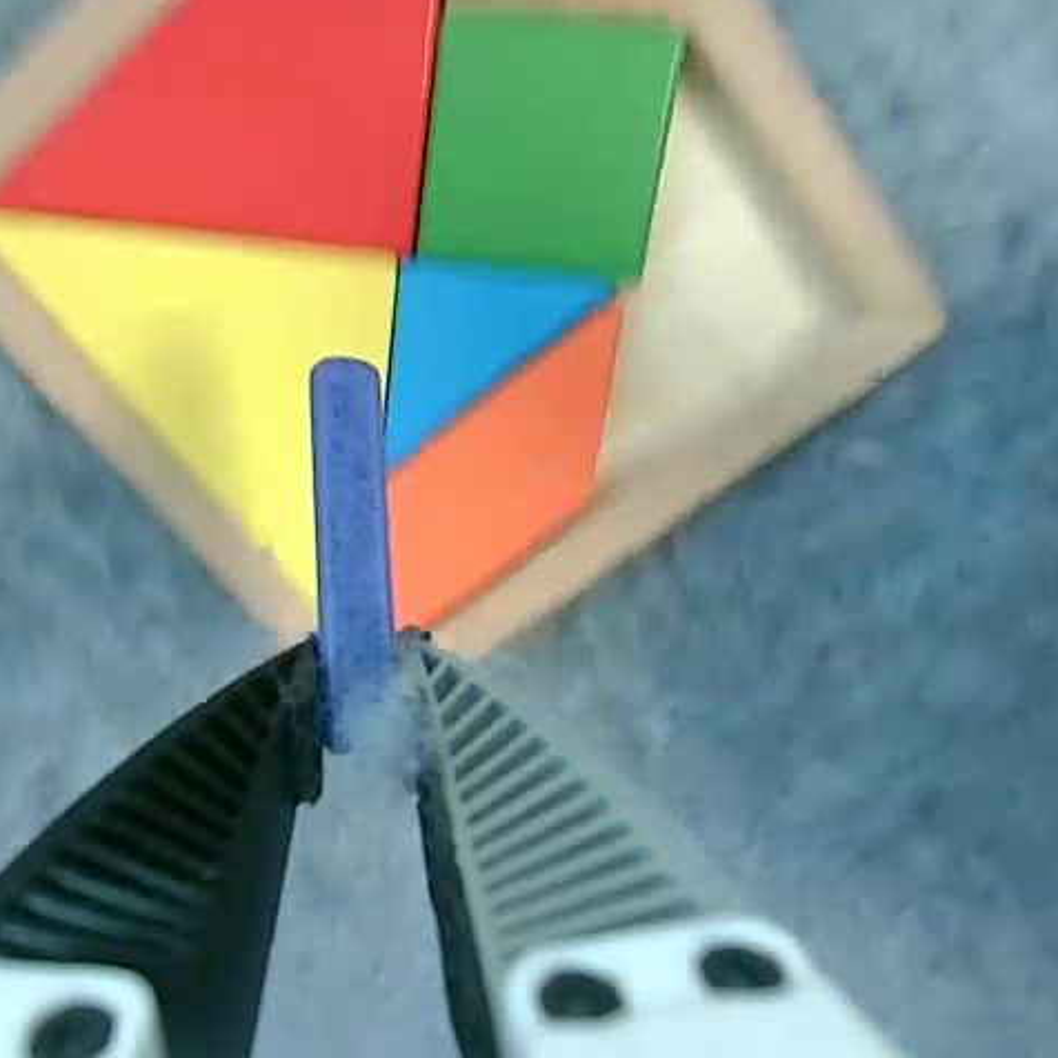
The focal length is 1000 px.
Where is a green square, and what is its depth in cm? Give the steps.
Location: (552, 136)
Endpoints: (429, 122), (662, 156)
Size in the image = √((662 - 429)² + (156 - 122)²) = 235 px
Physical size ≈ 3.5 cm
Depth = focal length · physical size / size in the image = 1000 · 3.5 / 235 = 14.9 cm
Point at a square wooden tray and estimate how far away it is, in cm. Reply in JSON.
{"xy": [885, 325], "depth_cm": 15.9}
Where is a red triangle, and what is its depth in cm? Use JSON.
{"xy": [254, 114], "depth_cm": 15.3}
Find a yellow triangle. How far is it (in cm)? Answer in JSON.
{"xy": [210, 358], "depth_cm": 16.7}
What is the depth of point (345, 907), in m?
0.213
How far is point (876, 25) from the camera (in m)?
0.152
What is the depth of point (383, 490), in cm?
13.1
